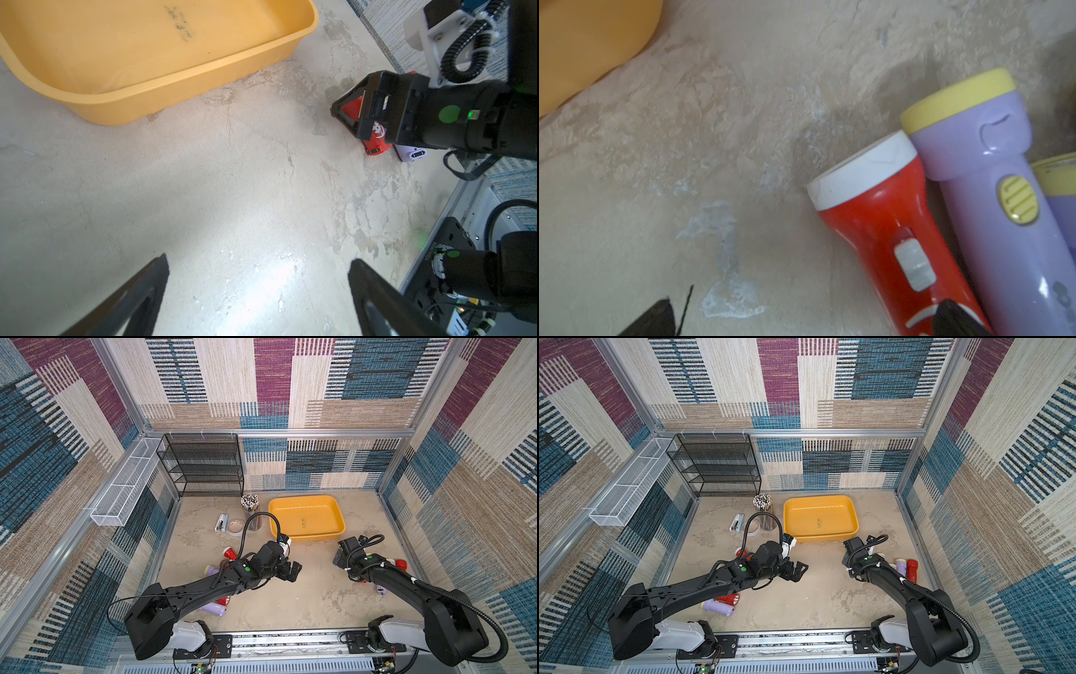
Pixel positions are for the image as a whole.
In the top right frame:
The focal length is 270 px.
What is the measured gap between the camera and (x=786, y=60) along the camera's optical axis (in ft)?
0.497

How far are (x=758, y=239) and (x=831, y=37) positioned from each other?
0.367ft

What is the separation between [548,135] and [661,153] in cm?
6.8

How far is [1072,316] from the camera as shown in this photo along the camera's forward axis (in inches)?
3.97

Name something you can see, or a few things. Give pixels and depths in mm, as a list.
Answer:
- red flashlight (883, 228): 105 mm

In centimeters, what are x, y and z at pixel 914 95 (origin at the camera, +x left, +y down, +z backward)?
(-5.8, -3.7, -14.8)

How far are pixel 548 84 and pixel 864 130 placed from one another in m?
0.157

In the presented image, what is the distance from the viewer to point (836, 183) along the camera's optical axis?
103mm

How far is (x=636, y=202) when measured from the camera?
146 mm

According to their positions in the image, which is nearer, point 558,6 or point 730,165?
point 558,6

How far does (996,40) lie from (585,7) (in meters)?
0.198

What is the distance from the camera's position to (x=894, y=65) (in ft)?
0.491

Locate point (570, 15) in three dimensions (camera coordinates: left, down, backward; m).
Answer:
(0.091, -0.055, -0.102)

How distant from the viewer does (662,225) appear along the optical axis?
0.475 feet

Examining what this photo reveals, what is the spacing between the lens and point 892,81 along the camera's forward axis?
0.149 metres

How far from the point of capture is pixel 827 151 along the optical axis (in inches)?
5.75

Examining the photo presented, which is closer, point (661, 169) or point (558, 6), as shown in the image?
point (558, 6)

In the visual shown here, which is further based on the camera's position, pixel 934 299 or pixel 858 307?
pixel 858 307
